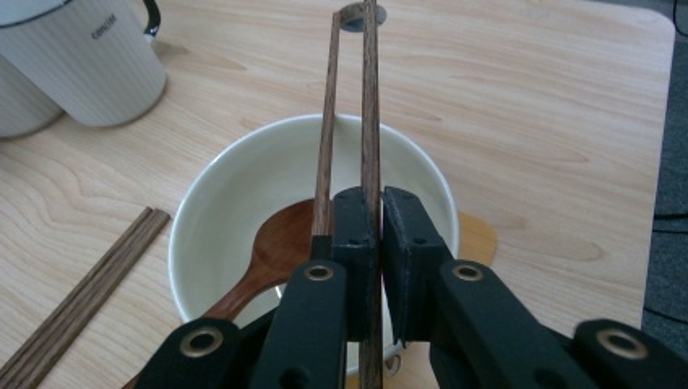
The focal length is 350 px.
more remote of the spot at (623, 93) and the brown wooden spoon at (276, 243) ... spot at (623, 93)
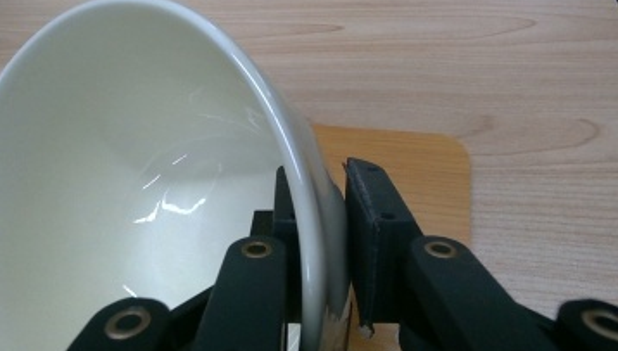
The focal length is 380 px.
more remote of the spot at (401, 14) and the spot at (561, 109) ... spot at (401, 14)
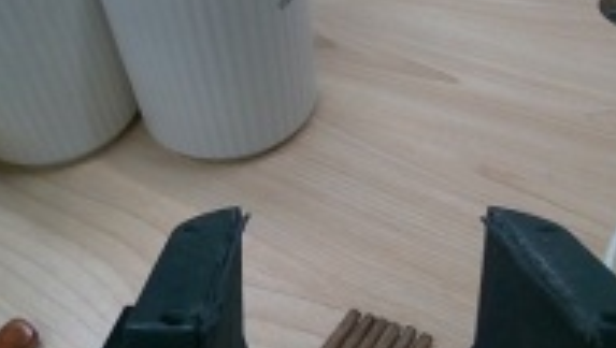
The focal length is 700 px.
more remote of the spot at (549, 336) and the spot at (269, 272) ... spot at (269, 272)
